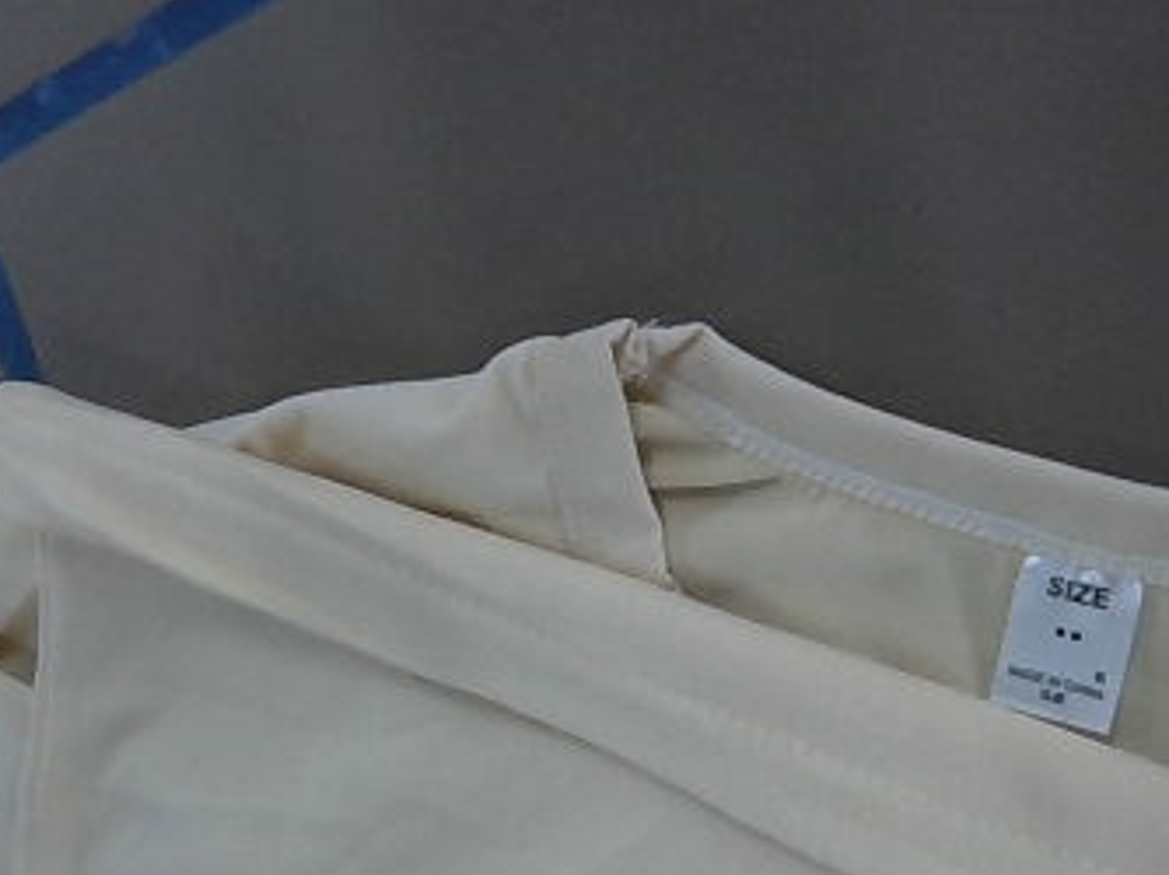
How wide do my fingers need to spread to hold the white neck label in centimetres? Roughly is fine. 2
